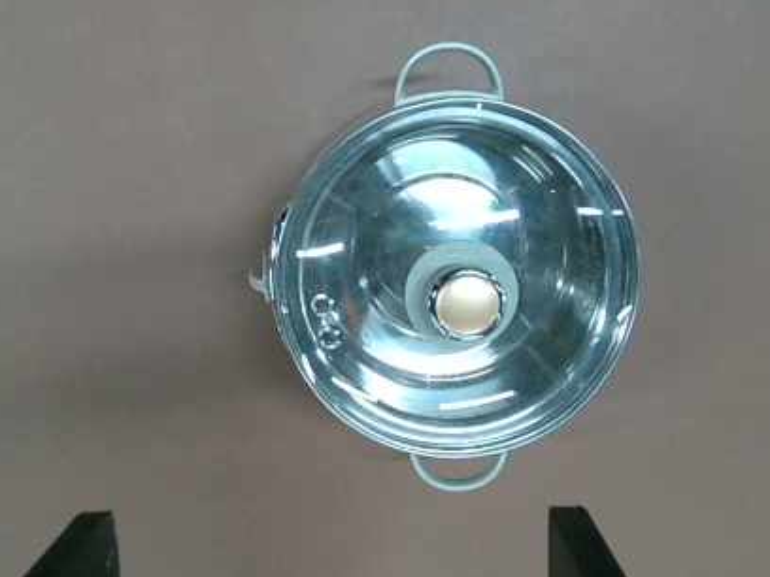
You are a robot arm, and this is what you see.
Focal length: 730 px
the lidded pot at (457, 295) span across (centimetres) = 24
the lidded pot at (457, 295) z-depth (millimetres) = 430
